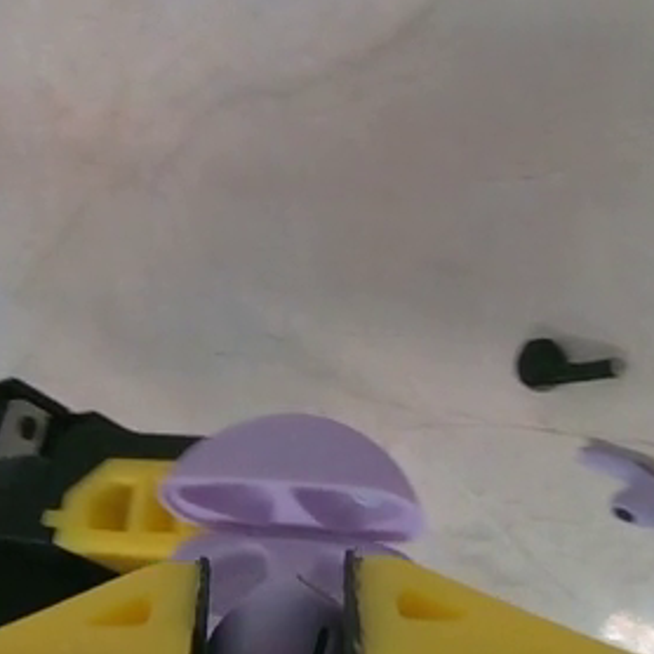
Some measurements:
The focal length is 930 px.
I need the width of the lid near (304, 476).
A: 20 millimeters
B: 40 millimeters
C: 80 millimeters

A: 20 millimeters

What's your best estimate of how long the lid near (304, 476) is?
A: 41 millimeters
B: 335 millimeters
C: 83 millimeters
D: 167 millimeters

A: 41 millimeters

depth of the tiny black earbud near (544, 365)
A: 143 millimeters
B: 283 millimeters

B: 283 millimeters

